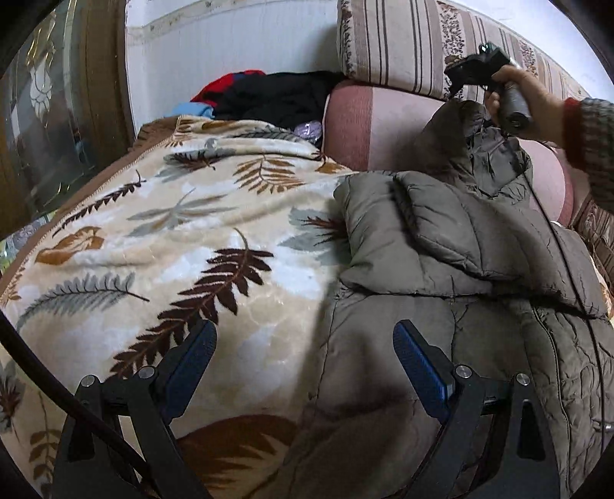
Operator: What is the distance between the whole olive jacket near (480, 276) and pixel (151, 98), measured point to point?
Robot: 48.2 inches
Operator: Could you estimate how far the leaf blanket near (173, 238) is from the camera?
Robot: 9.1 inches
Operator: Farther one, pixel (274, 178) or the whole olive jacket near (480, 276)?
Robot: pixel (274, 178)
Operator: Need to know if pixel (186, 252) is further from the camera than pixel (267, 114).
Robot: no
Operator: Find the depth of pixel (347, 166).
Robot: 19.1 inches
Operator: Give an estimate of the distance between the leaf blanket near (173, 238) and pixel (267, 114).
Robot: 16.8 inches
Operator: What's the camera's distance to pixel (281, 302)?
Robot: 7.9 inches
